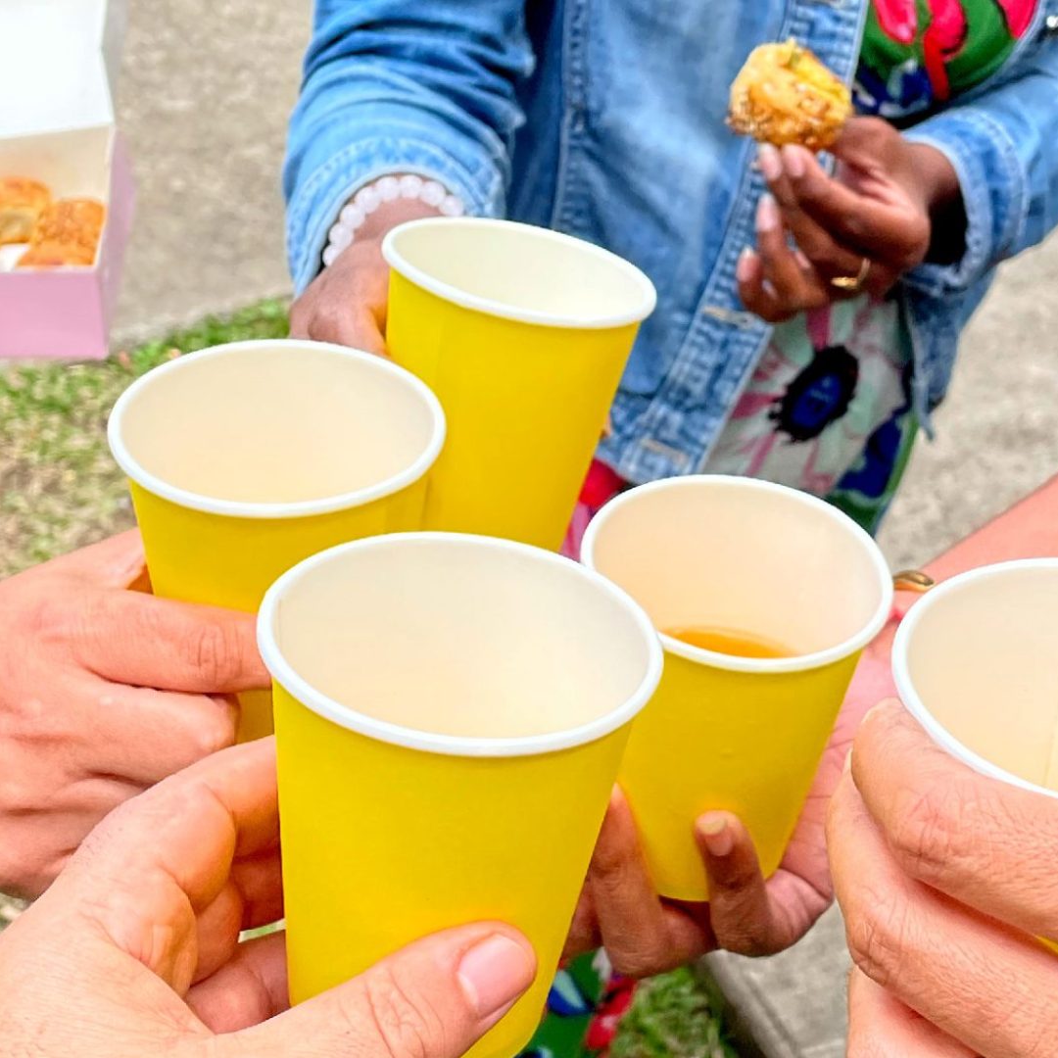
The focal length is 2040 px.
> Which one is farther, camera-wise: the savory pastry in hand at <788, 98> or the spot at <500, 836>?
the savory pastry in hand at <788, 98>
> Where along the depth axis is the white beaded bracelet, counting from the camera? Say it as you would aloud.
six hundred forty-one millimetres
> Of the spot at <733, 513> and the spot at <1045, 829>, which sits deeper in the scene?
the spot at <733, 513>
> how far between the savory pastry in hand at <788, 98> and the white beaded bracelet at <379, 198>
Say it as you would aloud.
one hundred thirty-two millimetres
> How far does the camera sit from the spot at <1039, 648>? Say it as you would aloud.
four hundred forty-five millimetres
